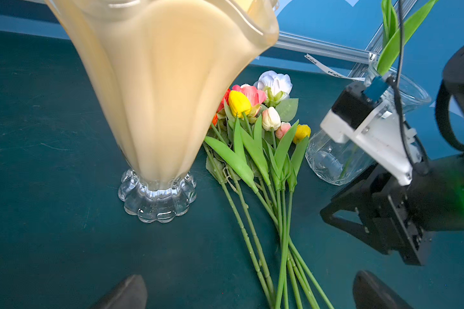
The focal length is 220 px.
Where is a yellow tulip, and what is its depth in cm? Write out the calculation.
Pixel: (240, 104)
Endpoints: (228, 101), (251, 108)
Size in pixels = √((251 - 228)² + (108 - 101)²) = 24 px
Actual size ≈ 3.7 cm
Depth = focal length · actual size / size in pixels = 220 · 3.7 / 24 = 33.9 cm
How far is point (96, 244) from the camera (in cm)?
21.3
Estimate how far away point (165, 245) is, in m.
0.233
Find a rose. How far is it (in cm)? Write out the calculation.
Pixel: (274, 83)
Endpoints: (266, 71), (283, 99)
Size in pixels = √((283 - 266)² + (99 - 71)²) = 33 px
Actual size ≈ 5.4 cm
Depth = focal length · actual size / size in pixels = 220 · 5.4 / 33 = 36.0 cm
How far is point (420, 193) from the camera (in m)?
0.168
